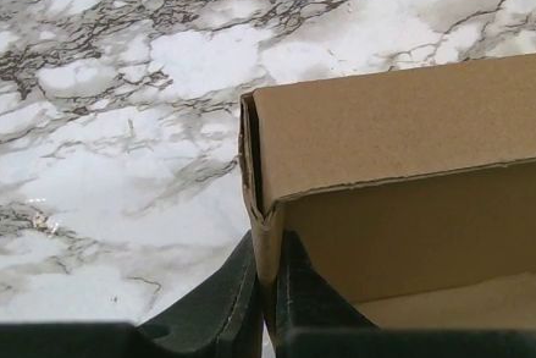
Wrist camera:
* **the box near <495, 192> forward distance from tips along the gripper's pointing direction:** 29 mm
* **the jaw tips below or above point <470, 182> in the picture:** Below
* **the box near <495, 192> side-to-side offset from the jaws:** Right 81 mm
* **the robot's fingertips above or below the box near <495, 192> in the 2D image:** Below
